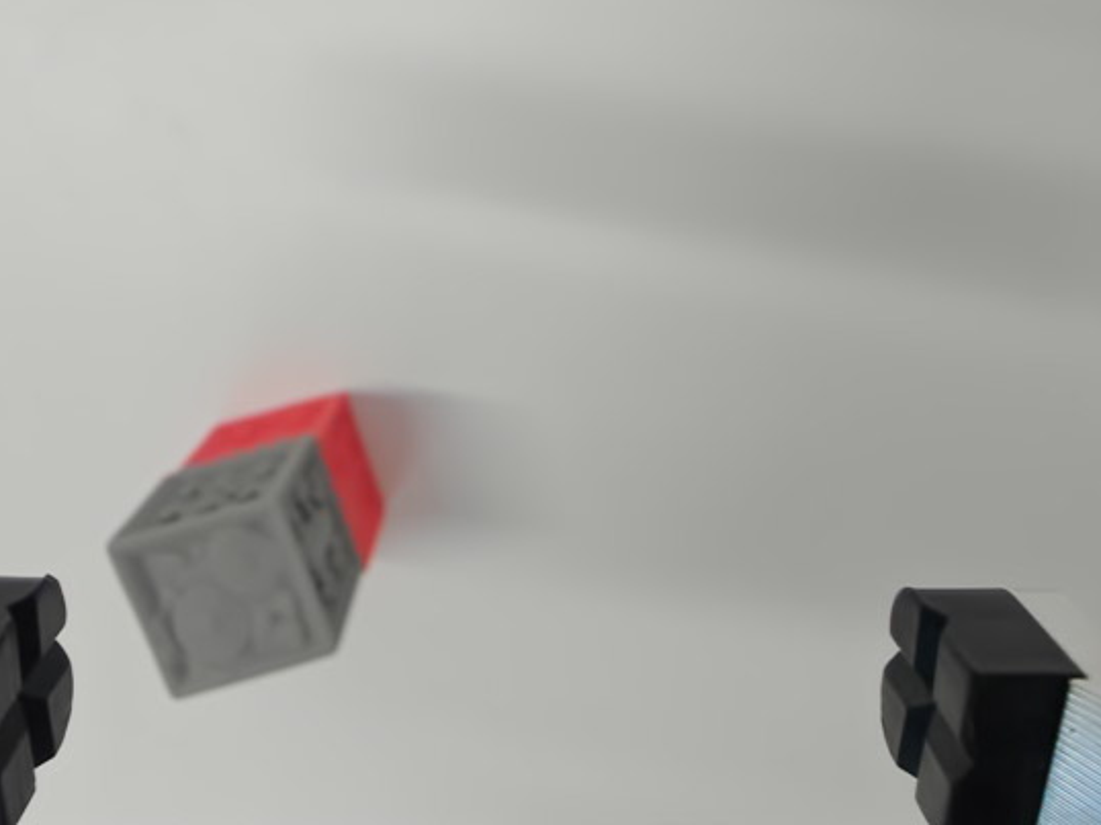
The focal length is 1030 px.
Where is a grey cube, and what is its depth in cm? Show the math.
Location: (234, 559)
Opposite edges: (133, 605), (346, 528)
Span in the image = √((346 − 133)² + (605 − 528)²) = 226 px
True span ≈ 7.2 cm
Distance from the camera = focal length × true span ÷ span in the image = 1030 × 7.2 ÷ 226 = 32.8 cm
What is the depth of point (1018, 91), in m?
0.368
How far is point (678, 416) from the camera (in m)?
0.402
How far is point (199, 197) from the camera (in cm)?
38.7
